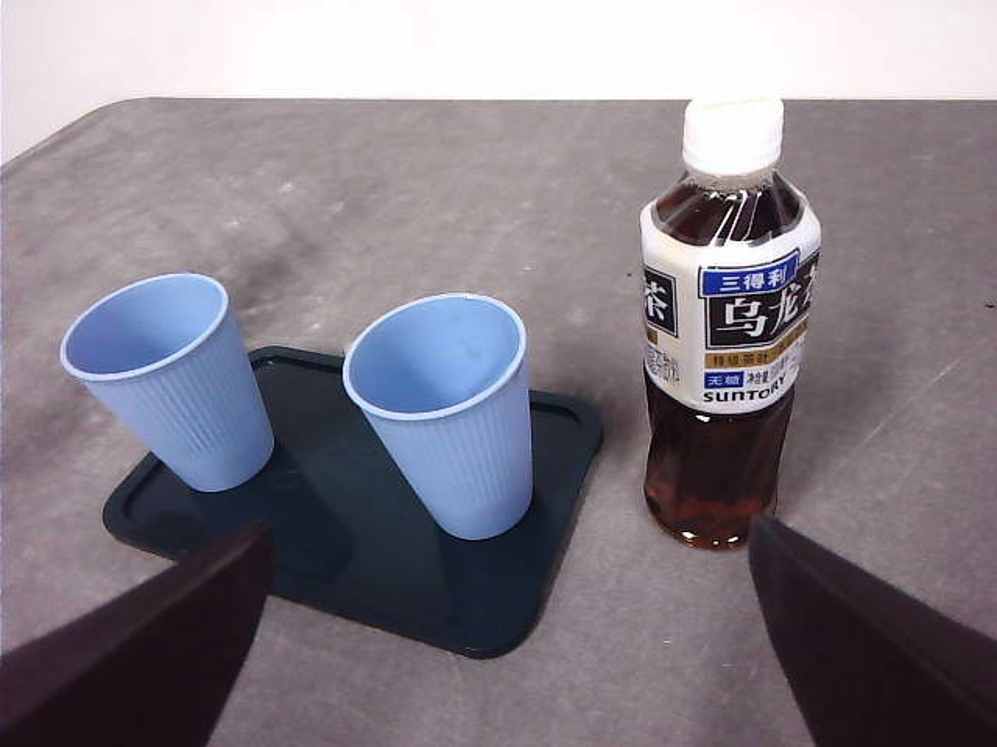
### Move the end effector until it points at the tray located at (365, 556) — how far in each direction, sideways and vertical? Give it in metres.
left: 0.076 meters, down: 0.149 meters

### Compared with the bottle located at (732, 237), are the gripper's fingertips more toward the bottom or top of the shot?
bottom

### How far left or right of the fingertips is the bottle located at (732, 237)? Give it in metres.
right: 0.071 meters

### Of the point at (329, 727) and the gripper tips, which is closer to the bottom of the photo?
the point at (329, 727)

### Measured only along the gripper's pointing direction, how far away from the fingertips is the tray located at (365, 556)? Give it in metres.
0.200 meters

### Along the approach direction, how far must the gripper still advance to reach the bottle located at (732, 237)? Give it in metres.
0.124 meters

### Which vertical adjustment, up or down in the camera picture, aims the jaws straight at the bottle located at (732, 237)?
up

